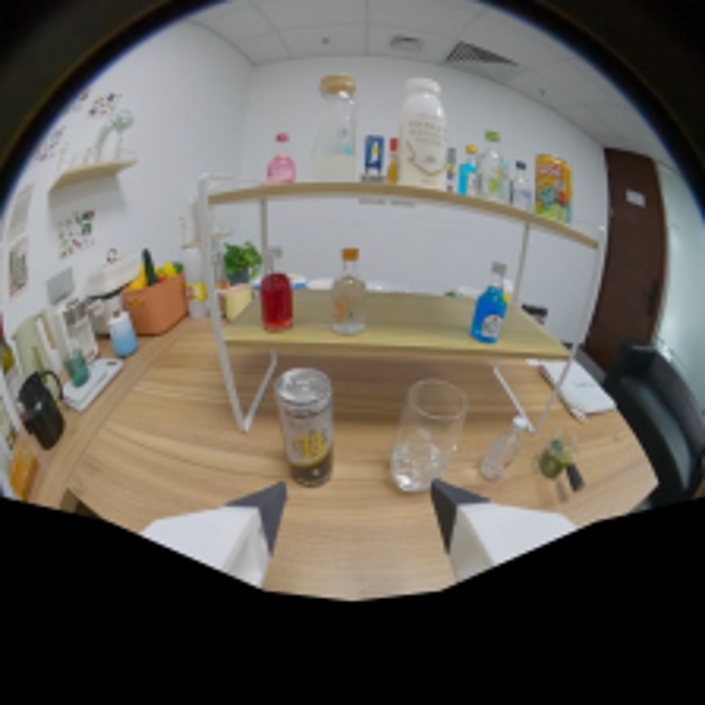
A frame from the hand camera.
Is it the spot at pixel (561, 269) or the small bottle seen at (505, 448) that's farther from the camera? Answer: The spot at pixel (561, 269).
Using depth, how far is the two-level wooden shelf seen at (394, 196) from the wooden table seen at (174, 448)? No need to be exact. Say it as you would aloud. Answer: Four hundred thirty-eight millimetres.
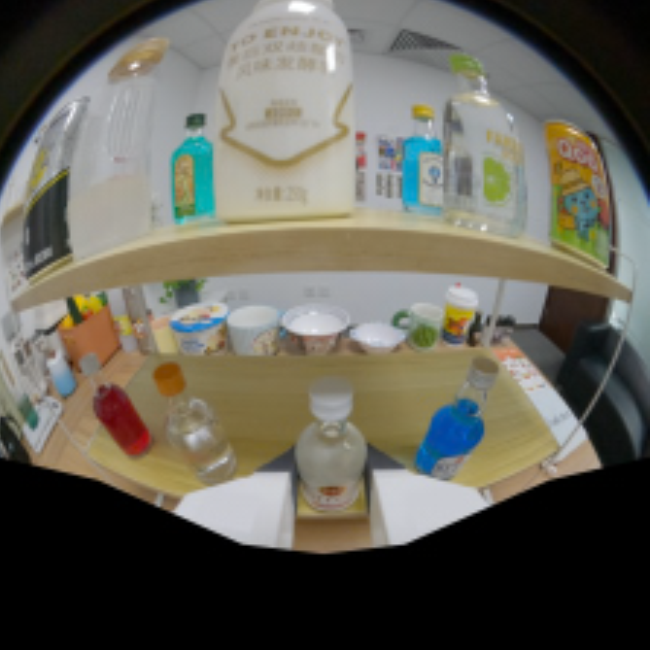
Is it the wooden counter seen at (260, 435) or the tall white bottle seen at (284, 115) that's farther from the camera? Answer: The wooden counter.
Using depth, how far is the blue bottle seen at (453, 432) from the teal bottle seen at (193, 170)? No need to be exact. Say it as you would aloud. Answer: Two hundred fifty-seven millimetres.
